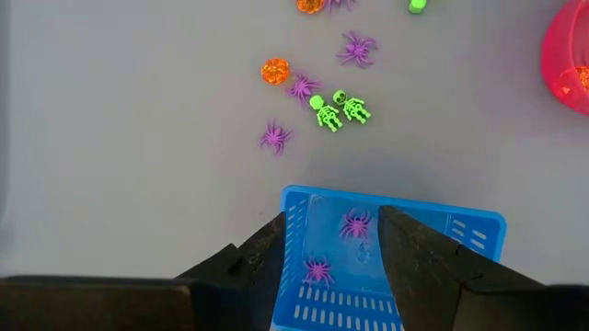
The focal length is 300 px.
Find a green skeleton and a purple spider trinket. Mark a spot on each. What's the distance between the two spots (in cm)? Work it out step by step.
Green skeleton: pixel (354, 110), depth: about 24.6 cm
Purple spider trinket: pixel (299, 91), depth: about 25.8 cm
Offset in the image plane: about 4.9 cm
Depth offset = 25.8 - 24.6 = 1.2 cm
Distance = sqrt(offset in the image plane^2 + depth offset^2) = sqrt(4.9^2 + 1.2^2) = 5.0 cm
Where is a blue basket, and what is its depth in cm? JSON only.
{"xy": [348, 303], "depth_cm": 25.6}
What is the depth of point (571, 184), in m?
0.24
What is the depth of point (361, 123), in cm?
25.6
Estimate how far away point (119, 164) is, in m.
0.29
